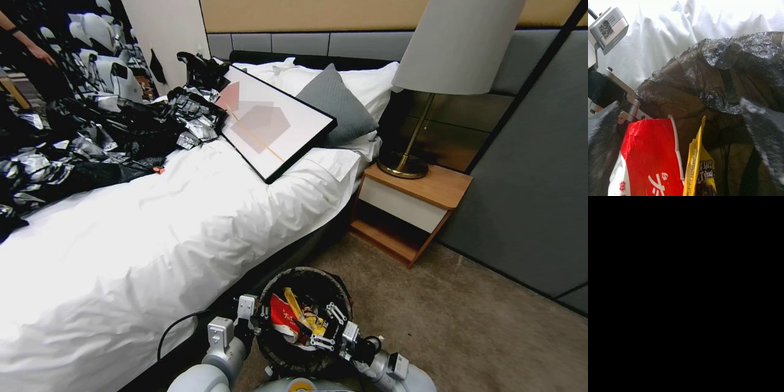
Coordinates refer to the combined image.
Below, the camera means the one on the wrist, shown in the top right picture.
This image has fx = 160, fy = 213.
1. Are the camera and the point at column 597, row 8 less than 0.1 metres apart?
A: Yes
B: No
B
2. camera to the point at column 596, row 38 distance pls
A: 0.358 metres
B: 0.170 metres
B
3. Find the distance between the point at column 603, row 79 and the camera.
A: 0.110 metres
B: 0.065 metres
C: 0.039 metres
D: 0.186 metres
D
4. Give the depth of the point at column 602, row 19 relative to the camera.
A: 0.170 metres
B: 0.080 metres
A
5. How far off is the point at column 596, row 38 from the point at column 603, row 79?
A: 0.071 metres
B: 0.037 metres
B
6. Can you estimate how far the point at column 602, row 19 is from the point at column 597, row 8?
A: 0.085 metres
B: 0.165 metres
B
